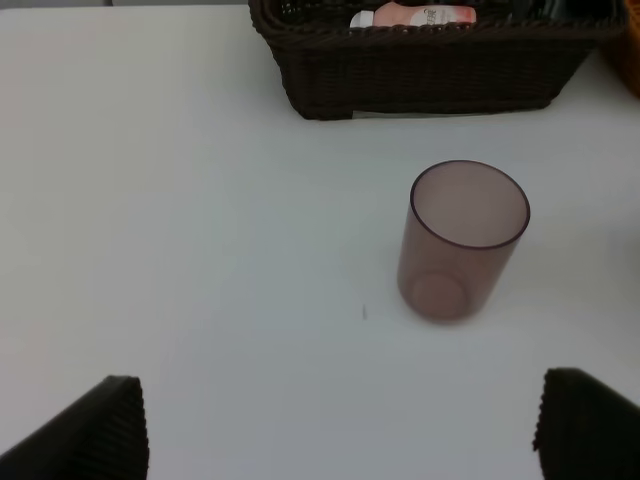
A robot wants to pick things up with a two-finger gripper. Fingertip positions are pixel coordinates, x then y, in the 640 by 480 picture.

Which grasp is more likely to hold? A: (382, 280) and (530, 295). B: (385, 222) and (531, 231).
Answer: B

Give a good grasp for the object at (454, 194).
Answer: [[388, 209], [533, 256]]

